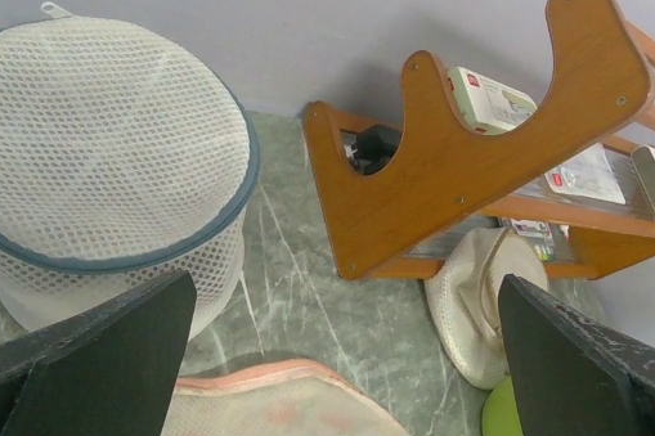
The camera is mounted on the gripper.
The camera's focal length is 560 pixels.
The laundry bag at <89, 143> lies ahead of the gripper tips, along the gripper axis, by 14cm.
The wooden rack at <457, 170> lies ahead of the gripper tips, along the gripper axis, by 22cm.
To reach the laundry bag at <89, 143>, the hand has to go left.
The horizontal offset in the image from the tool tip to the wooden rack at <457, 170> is 7cm right.
